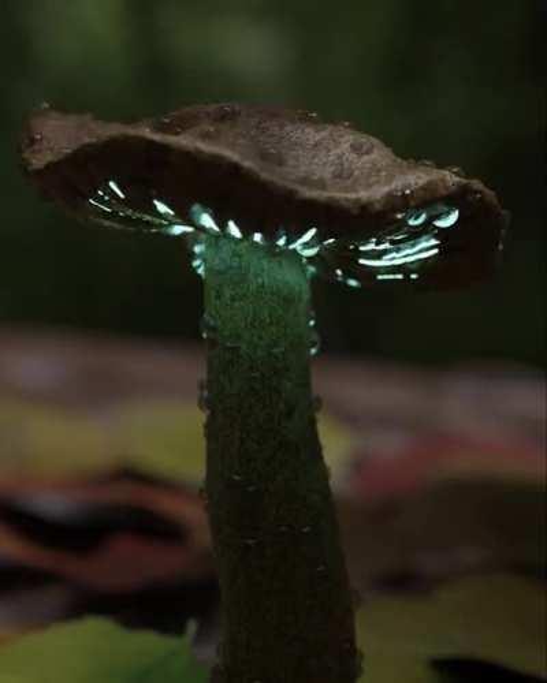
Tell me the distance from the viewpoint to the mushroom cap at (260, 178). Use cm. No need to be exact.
19 cm

